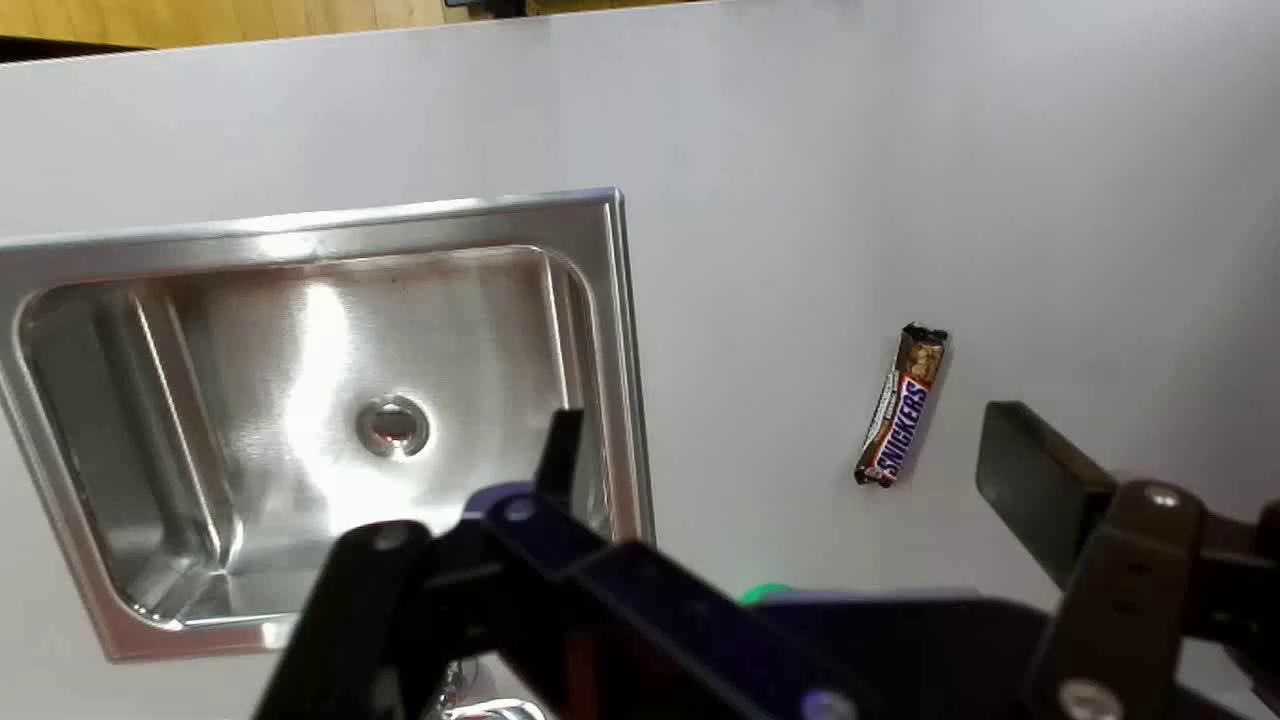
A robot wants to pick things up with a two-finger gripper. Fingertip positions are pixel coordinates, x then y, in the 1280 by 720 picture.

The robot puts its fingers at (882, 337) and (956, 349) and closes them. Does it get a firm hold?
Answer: No

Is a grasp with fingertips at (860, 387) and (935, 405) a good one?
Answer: Yes

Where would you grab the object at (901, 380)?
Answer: [[859, 400], [930, 416]]

